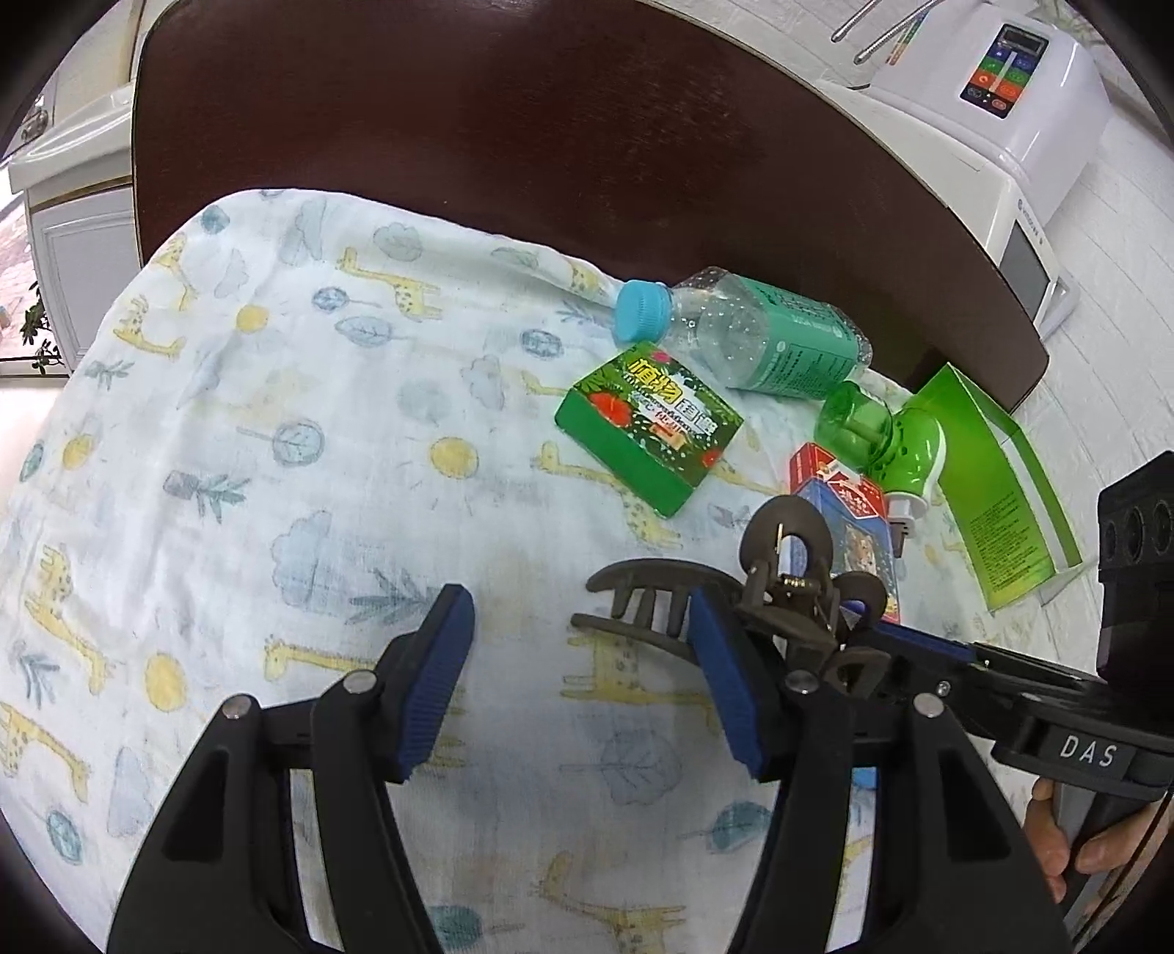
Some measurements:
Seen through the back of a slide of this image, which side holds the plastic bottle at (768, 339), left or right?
left

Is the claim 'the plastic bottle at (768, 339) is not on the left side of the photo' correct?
yes

